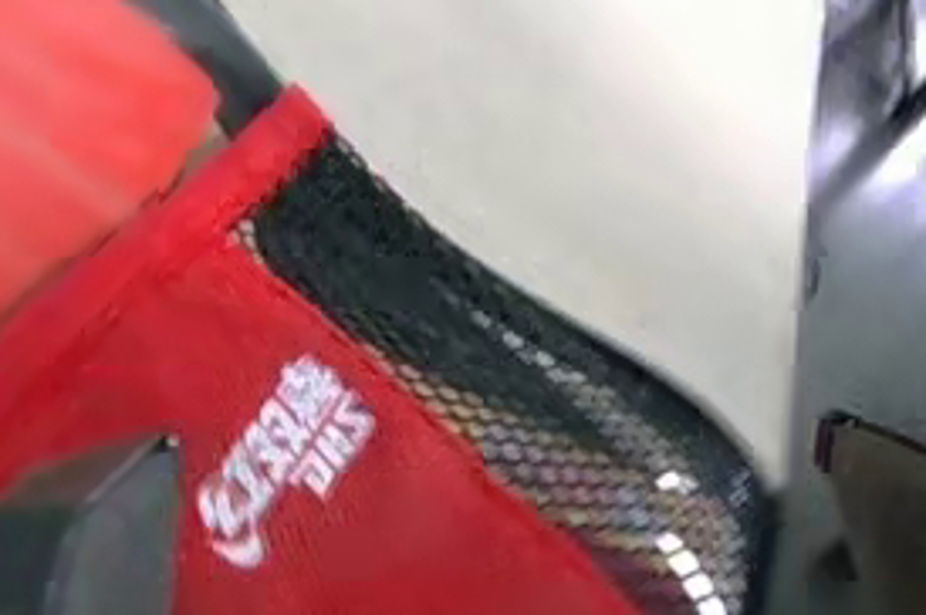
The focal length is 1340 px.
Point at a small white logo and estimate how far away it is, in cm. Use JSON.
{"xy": [312, 427], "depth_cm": 18.5}
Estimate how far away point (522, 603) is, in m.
0.19
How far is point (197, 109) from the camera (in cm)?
21.9
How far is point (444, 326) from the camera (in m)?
0.22
